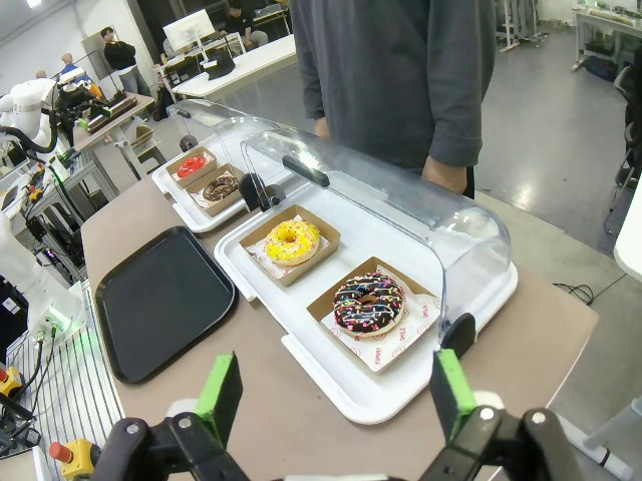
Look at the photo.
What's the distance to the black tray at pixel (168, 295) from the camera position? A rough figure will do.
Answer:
0.64 meters
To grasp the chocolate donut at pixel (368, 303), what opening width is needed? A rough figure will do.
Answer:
0.09 meters
